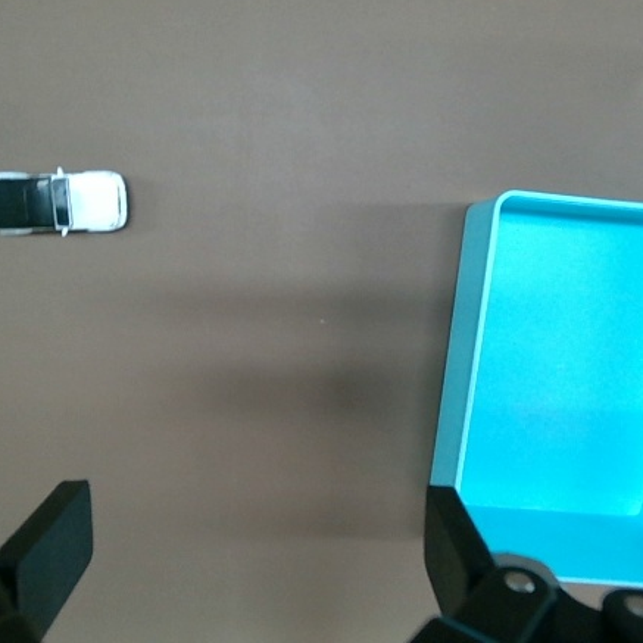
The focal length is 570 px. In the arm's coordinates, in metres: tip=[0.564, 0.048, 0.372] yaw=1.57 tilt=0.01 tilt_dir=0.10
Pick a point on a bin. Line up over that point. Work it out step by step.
Bin: pixel (468, 350)
Where the gripper would land: (284, 303)
Offset right in the image ≈ 0.150 m
Offset up in the image ≈ -0.030 m
Image right, in the arm's axes = (cos(yaw), sin(yaw)) = (cos(1.57), sin(1.57)) = (0.001, 1.000)
Image up, in the arm's axes = (-sin(yaw), cos(yaw)) = (-1.000, 0.001)
Move = offset right × image right + offset up × image up = 0.150 × (0.001, 1.000) + (-0.030) × (-1.000, 0.001) = (0.030, 0.150) m
Target = tip + move = (0.564, 0.048) + (0.030, 0.150) = (0.594, 0.198) m
Length of the move = √(0.030² + 0.150²) = 0.153 m
Lined up before moving (within 0.02 m)? 0.153 ≥ 0.02, so no
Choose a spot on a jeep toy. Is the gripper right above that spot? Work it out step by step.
Jeep toy: pixel (47, 205)
Where the gripper would land: (284, 303)
Offset right in the image ≈ -0.203 m
Offset up in the image ≈ 0.095 m
Image right, in the arm's axes = (cos(yaw), sin(yaw)) = (cos(1.57), sin(1.57)) = (0.001, 1.000)
Image up, in the arm's axes = (-sin(yaw), cos(yaw)) = (-1.000, 0.001)
Move = offset right × image right + offset up × image up = -0.203 × (0.001, 1.000) + 0.095 × (-1.000, 0.001) = (-0.095, -0.203) m
Target = tip + move = (0.564, 0.048) + (-0.095, -0.203) = (0.469, -0.155) m
Length of the move = √((-0.095)² + (-0.203)²) = 0.224 m
Lined up (within 0.02 m)? 0.224 ≥ 0.02, so no
